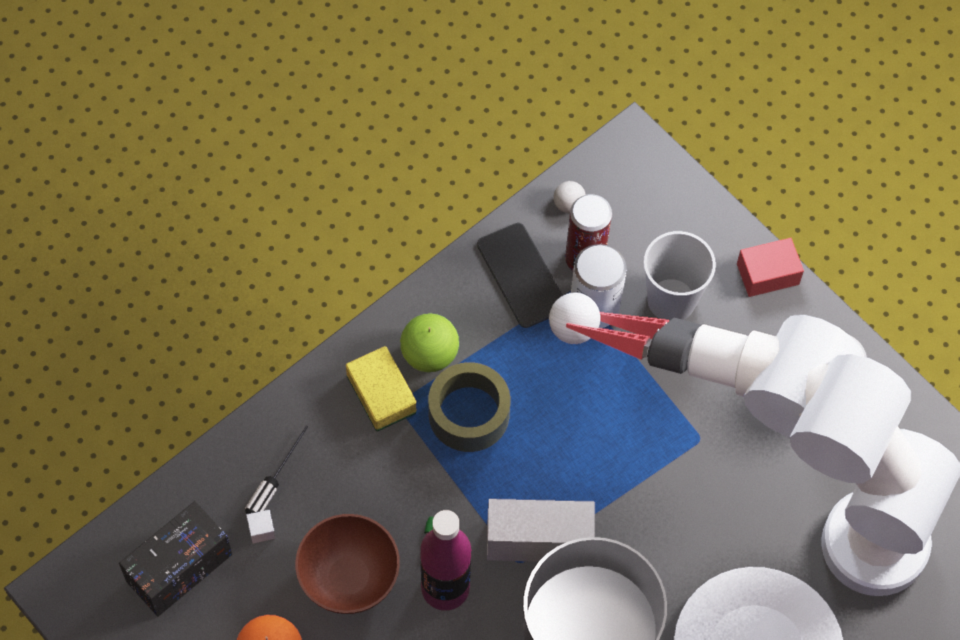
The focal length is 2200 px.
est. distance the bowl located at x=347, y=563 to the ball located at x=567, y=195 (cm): 57
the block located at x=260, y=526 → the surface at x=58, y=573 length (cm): 26
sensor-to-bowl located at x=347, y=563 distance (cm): 272
